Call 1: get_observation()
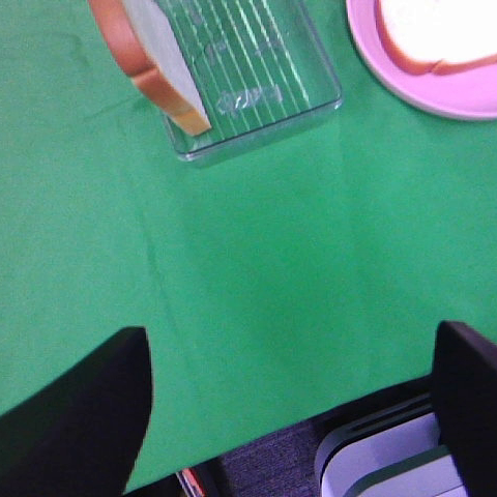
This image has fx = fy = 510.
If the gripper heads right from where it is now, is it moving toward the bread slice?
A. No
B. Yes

B.

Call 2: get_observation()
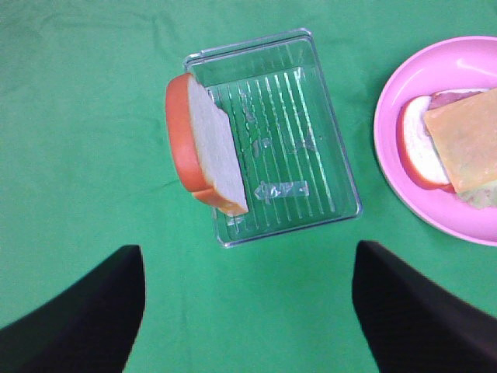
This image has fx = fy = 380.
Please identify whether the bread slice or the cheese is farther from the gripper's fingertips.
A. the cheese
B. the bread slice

A.

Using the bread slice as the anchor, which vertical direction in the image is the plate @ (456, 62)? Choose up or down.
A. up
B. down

A.

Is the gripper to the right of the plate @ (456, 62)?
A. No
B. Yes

A.

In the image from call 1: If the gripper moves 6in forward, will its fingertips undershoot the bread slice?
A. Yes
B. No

A.

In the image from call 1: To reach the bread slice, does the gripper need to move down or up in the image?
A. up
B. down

A.

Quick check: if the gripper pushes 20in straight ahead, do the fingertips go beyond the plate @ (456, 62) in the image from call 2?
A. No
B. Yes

B.

